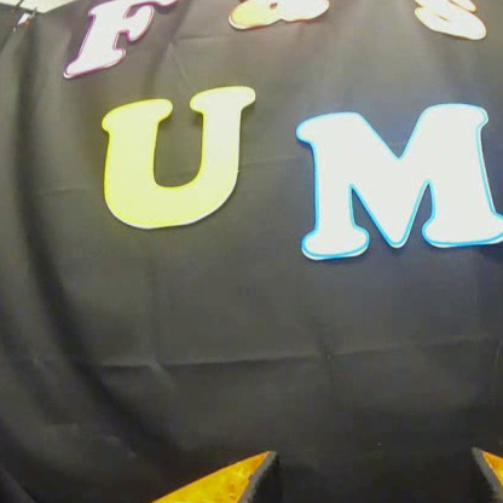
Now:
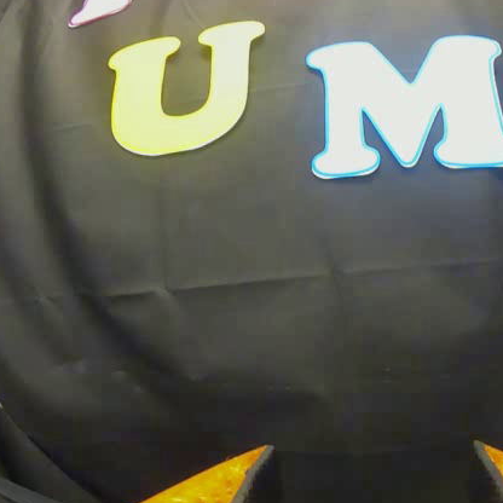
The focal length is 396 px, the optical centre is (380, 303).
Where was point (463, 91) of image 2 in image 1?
[450, 164]
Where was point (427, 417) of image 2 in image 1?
[420, 488]
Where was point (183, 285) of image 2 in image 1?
[176, 360]
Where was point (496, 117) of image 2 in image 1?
[483, 192]
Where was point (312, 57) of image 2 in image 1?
[302, 128]
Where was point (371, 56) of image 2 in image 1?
[360, 128]
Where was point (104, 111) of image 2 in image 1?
[98, 176]
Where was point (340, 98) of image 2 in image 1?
[329, 174]
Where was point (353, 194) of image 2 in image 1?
[343, 274]
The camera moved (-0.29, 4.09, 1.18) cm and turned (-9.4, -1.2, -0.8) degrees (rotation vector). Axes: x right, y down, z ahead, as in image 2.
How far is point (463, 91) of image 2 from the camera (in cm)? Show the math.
Match in image 1: (450, 164)
Lens distortion: too large to triangulate
Estimated depth ≈ 58.5 cm
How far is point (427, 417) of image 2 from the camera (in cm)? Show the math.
Match in image 1: (420, 488)
Lens distortion: too large to triangulate
Estimated depth ≈ 72.2 cm
